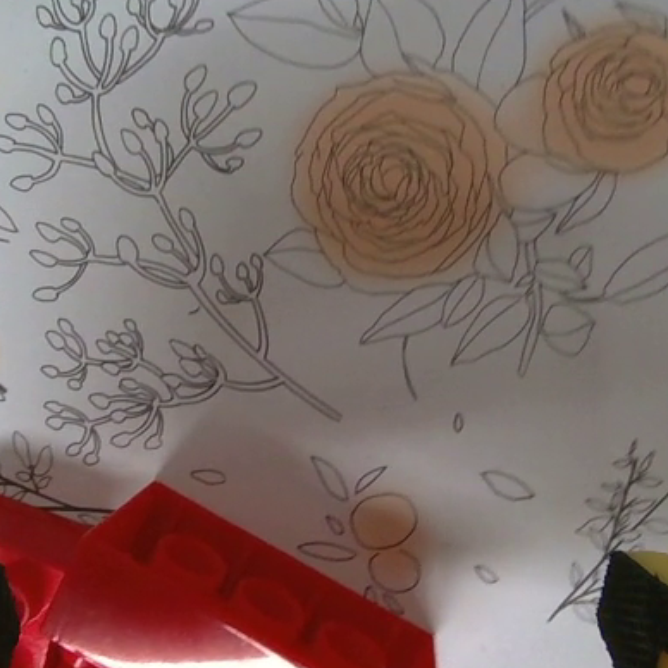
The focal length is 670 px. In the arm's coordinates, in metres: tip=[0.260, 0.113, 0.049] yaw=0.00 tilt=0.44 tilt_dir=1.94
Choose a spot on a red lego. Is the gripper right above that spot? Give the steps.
Red lego: at (181, 632)
Spot straight below the gripper: (338, 509)
Error right in the picture ≈ -0.022 m
Error up in the picture ≈ -0.012 m
Picture right, in the arm's axes = (cos(yaw), sin(yaw)) = (cos(0.00), sin(0.00)) = (1.000, 0.000)
Picture up, in the arm's axes = (-sin(yaw), cos(yaw)) = (0.000, 1.000)
Move = error right × picture right + error up × picture up = -0.022 × (1.000, 0.000) + (-0.012) × (0.000, 1.000) = (-0.022, -0.012) m
Goal = tip + move = (0.260, 0.113) + (-0.022, -0.012) = (0.238, 0.101) m
Length of the move = √((-0.022)² + (-0.012)²) = 0.025 m
Lined up (within 0.02 m)? 0.025 ≥ 0.02, so no
